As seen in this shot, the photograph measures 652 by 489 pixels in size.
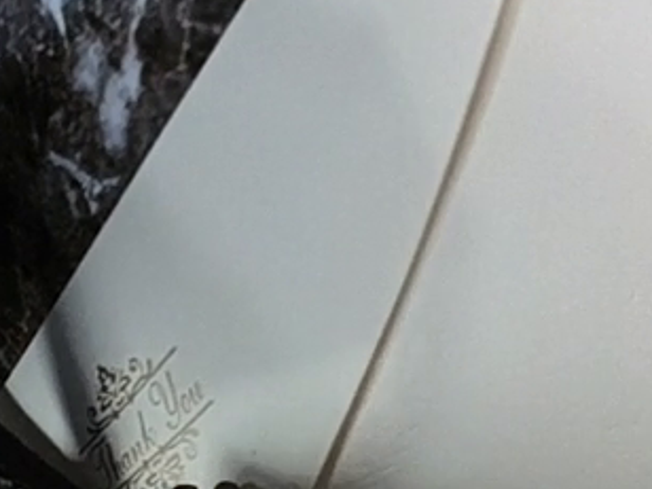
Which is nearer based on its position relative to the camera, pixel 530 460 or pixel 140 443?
pixel 530 460

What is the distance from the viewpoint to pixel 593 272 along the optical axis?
70mm

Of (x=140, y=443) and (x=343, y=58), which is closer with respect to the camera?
(x=343, y=58)

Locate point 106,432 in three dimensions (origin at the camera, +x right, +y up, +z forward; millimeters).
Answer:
(-35, -32, 114)

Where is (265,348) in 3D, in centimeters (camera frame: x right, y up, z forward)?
(-0.8, -1.3, 9.4)

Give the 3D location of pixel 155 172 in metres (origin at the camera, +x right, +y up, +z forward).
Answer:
(-0.024, 0.010, 0.102)

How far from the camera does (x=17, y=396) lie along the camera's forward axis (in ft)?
0.42

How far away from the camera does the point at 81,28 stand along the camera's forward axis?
0.350 ft

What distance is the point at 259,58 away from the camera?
0.09 m

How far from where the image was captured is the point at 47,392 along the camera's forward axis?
0.12 meters

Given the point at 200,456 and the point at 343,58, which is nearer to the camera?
the point at 343,58

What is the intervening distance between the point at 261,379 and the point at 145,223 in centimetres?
2.9

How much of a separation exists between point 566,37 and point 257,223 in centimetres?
4.5

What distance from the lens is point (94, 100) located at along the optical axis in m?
0.11

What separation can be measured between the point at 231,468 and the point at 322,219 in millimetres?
39

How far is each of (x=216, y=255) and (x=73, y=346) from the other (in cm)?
3.8

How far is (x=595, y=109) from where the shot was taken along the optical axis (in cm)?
6.7

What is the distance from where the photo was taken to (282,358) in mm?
92

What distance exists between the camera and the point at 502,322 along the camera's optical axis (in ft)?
0.25

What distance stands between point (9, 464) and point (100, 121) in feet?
0.18
